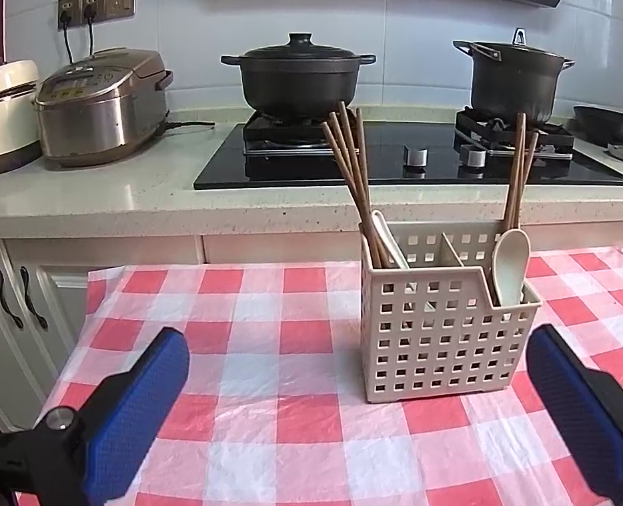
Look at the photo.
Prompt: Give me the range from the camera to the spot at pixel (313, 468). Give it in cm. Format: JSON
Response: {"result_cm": 30.1}

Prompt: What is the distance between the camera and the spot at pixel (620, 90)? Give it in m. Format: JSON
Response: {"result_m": 1.007}

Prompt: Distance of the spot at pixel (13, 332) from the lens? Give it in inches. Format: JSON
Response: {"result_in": 26.1}

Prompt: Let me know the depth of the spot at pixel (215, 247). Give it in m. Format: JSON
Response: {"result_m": 0.578}

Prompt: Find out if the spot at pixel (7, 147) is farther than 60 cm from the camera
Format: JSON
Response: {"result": true}

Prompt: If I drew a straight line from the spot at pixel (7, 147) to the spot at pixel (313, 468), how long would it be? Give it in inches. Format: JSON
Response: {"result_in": 35.2}

